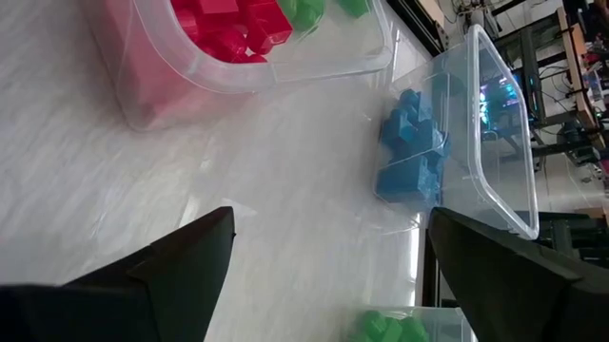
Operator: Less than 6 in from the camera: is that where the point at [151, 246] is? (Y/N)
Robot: Y
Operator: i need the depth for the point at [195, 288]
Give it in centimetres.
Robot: Around 7.7 cm
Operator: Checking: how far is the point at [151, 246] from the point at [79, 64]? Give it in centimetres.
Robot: Around 22.8 cm
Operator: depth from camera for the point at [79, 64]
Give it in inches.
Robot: Around 9.1 in
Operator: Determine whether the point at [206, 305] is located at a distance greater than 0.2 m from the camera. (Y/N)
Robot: N
